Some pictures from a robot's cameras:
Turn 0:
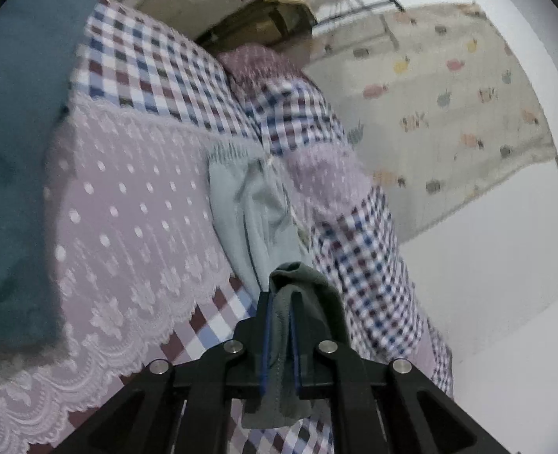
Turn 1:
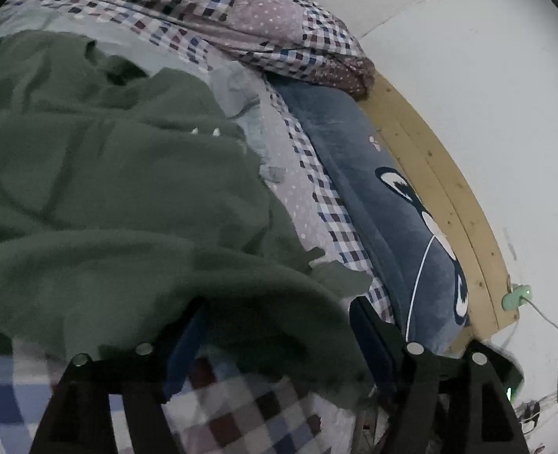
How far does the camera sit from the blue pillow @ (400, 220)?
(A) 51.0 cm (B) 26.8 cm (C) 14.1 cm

A

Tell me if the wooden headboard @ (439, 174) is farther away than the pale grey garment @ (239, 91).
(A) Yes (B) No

A

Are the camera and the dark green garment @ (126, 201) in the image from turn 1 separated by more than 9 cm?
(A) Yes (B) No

A

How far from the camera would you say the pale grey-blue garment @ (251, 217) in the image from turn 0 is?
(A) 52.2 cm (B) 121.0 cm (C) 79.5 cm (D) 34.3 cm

D

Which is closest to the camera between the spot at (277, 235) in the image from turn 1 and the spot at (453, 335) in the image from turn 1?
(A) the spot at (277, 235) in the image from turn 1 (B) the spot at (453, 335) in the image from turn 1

A

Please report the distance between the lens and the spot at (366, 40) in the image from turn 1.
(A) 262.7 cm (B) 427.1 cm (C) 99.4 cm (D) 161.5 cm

C

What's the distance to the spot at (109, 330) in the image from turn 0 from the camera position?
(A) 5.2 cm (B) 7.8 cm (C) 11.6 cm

C

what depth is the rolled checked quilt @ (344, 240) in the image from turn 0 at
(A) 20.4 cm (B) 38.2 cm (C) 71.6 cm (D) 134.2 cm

C

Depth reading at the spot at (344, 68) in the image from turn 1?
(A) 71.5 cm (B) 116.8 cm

A

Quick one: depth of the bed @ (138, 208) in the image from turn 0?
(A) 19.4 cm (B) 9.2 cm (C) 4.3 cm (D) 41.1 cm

A

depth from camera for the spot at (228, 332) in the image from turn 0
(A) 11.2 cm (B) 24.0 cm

B

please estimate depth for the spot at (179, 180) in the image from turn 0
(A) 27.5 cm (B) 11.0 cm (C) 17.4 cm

A

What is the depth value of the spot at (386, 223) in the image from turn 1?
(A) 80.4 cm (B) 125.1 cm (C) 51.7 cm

C

